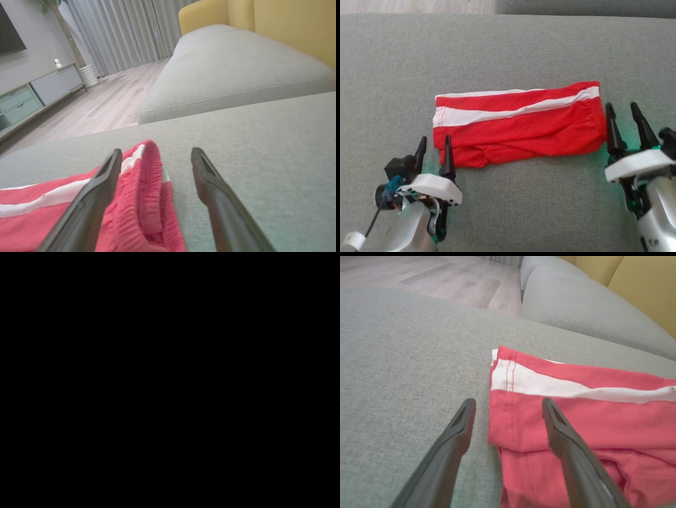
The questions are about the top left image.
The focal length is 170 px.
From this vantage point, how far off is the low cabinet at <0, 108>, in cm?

159.8

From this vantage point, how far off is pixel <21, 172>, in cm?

32.0

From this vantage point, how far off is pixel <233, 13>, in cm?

184.6

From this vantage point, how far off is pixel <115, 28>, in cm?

333.4

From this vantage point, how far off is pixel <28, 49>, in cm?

230.0

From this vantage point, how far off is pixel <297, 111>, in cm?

26.1

